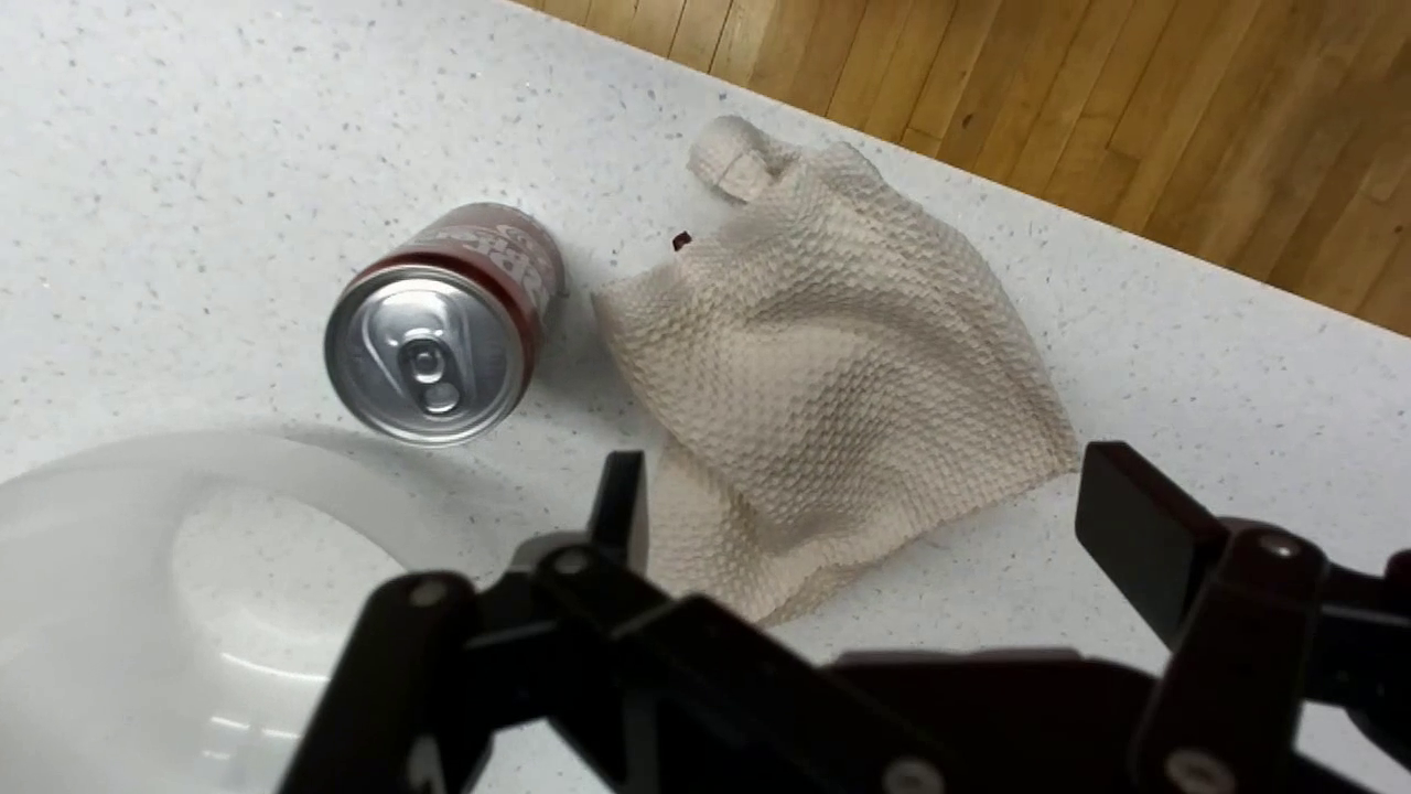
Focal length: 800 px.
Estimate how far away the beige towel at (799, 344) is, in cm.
28.6
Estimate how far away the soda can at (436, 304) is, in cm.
22.0
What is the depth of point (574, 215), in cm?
31.4
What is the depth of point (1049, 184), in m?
1.197
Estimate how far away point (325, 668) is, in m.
0.377
